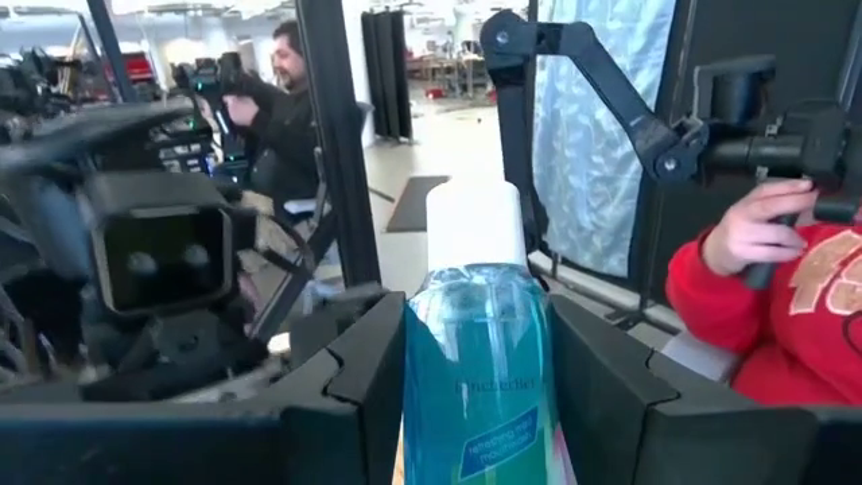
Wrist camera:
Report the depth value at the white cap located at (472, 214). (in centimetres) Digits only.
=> 10.0
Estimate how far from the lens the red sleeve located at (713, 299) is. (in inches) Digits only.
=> 19.5
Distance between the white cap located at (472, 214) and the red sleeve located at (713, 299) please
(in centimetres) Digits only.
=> 50.8
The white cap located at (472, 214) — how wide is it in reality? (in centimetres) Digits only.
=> 2.2
